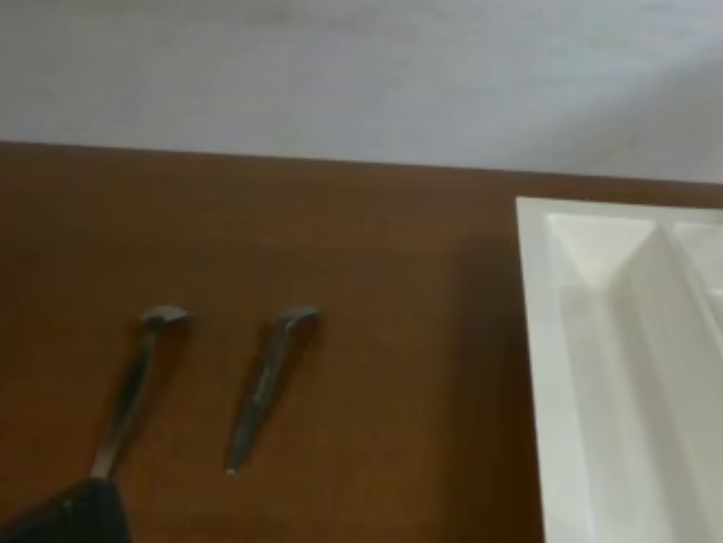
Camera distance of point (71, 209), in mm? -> Looks like 557mm.
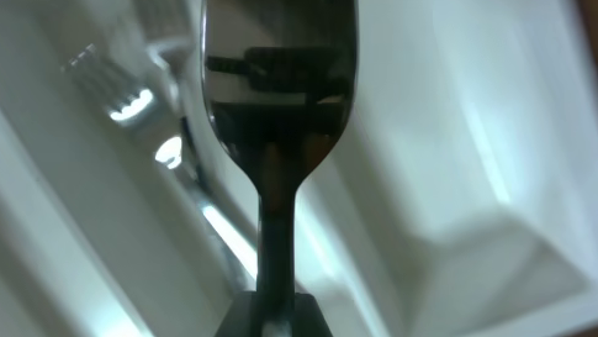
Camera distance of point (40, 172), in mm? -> Looks like 168mm.
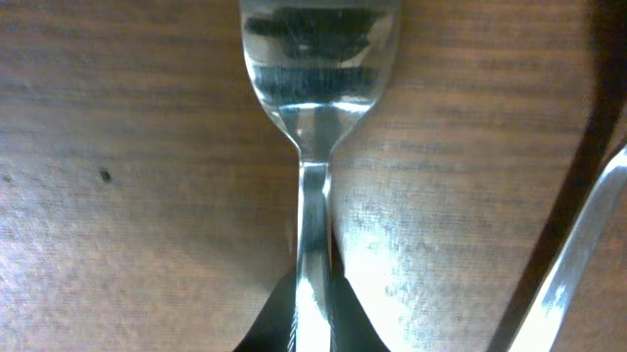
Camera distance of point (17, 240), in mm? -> Looks like 86mm.
